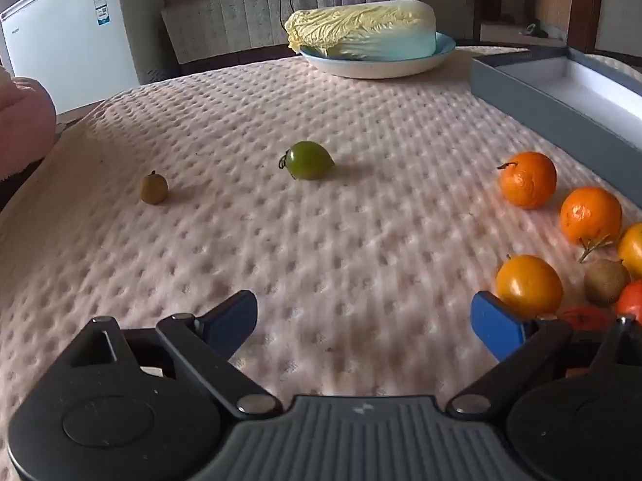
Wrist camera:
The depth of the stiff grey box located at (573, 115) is 25.7 centimeters.
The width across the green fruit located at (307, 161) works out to 3.1 centimeters.
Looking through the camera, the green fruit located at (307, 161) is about 24.8 centimeters away.
